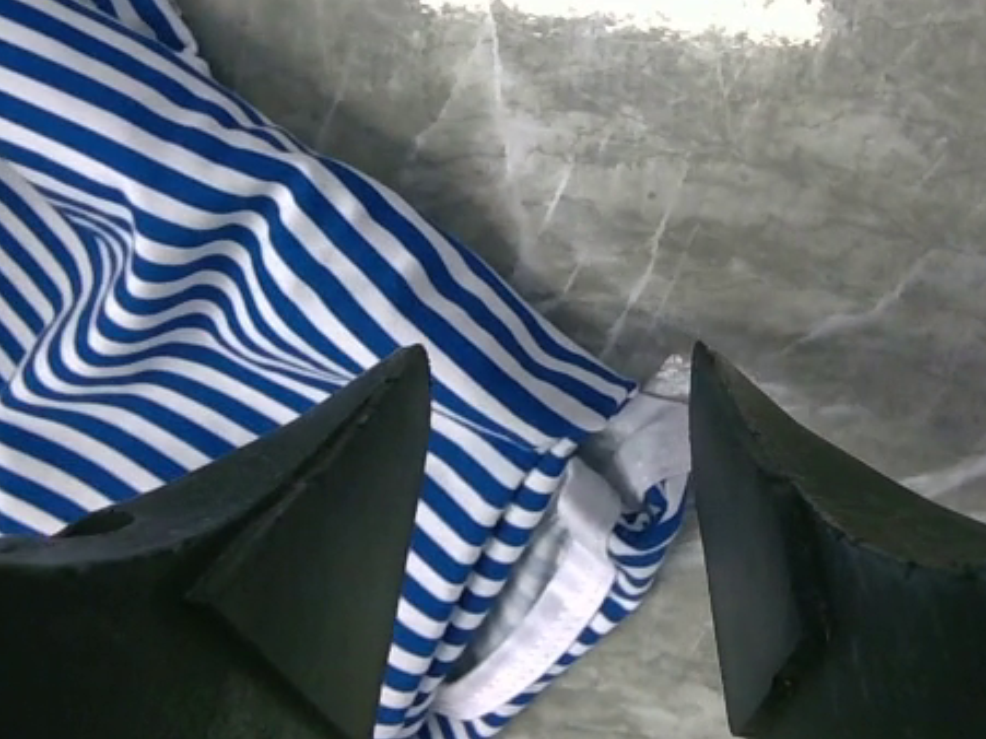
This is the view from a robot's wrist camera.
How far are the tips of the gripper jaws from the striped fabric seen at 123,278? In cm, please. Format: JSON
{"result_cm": 10.7}
